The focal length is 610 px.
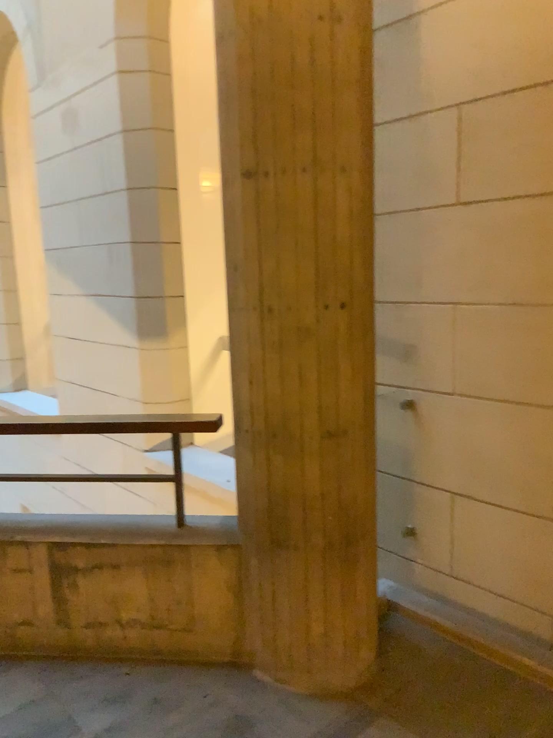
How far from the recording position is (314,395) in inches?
79.0

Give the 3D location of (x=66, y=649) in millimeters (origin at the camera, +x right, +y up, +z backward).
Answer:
(-835, -1149, -2441)

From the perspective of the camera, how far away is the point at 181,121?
15.0ft

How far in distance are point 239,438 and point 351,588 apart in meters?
0.67

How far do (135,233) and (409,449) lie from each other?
8.72 feet

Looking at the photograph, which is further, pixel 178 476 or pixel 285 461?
pixel 178 476

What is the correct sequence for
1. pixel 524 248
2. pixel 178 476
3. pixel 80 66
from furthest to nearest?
pixel 80 66 → pixel 178 476 → pixel 524 248

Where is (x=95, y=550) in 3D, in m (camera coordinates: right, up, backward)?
(-0.70, -0.73, -2.36)

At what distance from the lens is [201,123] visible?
4.55 m

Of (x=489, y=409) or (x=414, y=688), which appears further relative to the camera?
(x=489, y=409)

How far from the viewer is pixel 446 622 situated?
2451mm

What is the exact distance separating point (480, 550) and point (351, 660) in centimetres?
76

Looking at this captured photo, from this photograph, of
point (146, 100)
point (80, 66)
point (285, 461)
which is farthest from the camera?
point (80, 66)

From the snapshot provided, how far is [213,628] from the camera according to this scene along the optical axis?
236 cm

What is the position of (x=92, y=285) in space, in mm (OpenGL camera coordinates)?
(-1488, 613, -4965)

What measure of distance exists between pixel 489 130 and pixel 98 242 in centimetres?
337

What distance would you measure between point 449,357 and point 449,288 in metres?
0.29

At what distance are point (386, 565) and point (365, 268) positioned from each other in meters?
1.59

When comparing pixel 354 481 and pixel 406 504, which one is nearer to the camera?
pixel 354 481

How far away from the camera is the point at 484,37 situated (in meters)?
2.28

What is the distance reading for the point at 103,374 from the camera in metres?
4.95

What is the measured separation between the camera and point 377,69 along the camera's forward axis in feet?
8.44

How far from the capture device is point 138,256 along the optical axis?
4.47m
